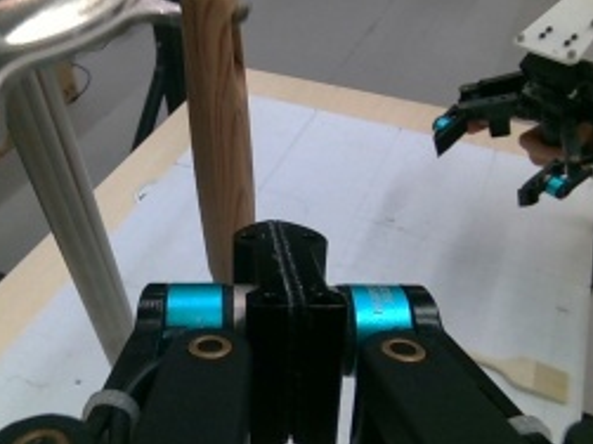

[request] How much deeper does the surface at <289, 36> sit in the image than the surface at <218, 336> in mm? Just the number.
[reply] 2208
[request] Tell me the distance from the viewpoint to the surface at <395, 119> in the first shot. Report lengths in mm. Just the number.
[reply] 781
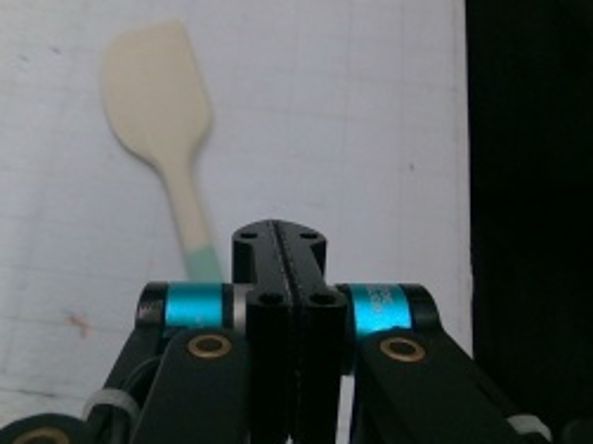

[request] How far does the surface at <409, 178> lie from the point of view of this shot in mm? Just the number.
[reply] 217
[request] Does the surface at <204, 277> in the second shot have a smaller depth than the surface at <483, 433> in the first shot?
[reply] No.
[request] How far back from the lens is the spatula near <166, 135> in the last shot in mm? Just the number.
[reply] 209
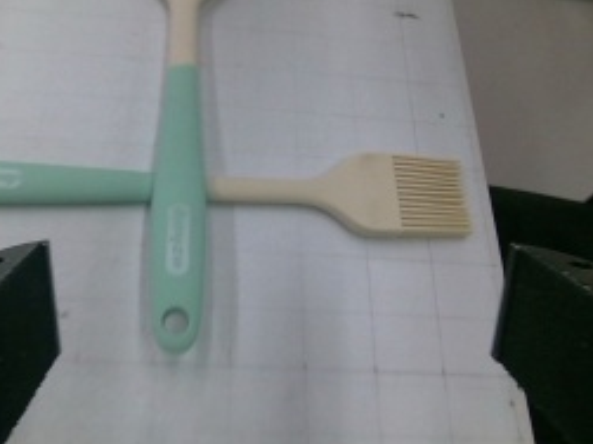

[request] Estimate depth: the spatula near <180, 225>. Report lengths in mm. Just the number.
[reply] 162
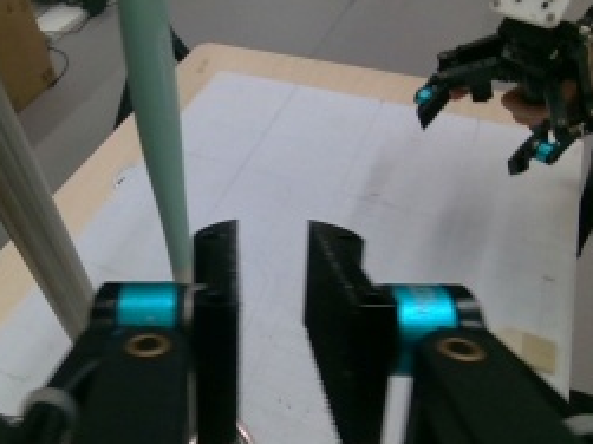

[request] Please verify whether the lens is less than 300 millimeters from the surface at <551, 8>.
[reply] No.
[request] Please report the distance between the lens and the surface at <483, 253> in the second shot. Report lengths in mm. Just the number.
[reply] 350
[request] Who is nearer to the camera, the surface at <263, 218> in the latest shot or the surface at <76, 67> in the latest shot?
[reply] surface at <263, 218> in the latest shot
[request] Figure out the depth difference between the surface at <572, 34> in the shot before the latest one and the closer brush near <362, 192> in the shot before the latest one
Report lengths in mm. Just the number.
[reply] 1011
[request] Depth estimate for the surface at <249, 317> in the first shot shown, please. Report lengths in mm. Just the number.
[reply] 84
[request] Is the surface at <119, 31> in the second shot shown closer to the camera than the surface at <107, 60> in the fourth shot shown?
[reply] Yes.
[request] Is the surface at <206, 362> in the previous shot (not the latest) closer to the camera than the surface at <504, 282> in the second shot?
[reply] Yes.
